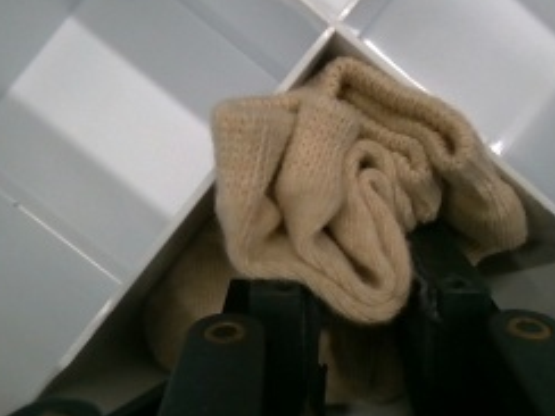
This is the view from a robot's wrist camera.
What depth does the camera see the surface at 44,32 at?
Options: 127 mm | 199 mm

127 mm

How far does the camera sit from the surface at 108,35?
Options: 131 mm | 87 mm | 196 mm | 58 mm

131 mm

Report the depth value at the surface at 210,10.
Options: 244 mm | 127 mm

127 mm

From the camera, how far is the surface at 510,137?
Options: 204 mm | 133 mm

133 mm

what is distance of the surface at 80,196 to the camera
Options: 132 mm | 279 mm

132 mm

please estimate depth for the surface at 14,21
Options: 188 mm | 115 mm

115 mm

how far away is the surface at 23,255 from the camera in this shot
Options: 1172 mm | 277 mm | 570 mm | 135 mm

135 mm

